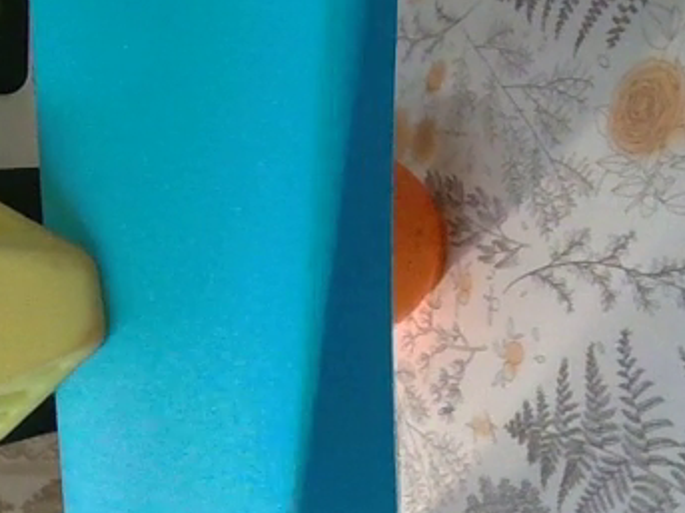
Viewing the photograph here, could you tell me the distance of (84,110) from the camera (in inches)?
4.85

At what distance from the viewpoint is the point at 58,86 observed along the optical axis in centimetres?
12.8

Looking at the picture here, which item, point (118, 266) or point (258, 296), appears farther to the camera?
point (118, 266)

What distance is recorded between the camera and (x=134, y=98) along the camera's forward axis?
11.4 centimetres

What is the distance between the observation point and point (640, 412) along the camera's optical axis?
0.319m

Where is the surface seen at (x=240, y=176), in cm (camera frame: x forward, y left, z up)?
(9.8, 1.3, 1.0)

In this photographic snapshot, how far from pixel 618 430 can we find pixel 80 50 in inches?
10.96

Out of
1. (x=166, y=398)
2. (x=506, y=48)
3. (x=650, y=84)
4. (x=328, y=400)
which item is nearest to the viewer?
(x=328, y=400)

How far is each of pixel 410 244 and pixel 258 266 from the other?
1.104 feet

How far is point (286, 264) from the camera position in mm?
92

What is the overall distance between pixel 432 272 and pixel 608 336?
0.429 ft

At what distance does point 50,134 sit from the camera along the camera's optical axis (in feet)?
0.430

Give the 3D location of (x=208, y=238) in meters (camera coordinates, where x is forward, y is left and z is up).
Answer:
(0.104, 0.018, 0.002)

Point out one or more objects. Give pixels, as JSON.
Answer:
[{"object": "paper", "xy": [190, 108]}]

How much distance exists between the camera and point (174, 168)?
10.9cm

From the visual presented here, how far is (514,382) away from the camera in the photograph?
39.1 centimetres

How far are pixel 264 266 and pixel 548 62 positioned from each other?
332 millimetres

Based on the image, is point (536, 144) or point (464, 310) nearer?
point (536, 144)
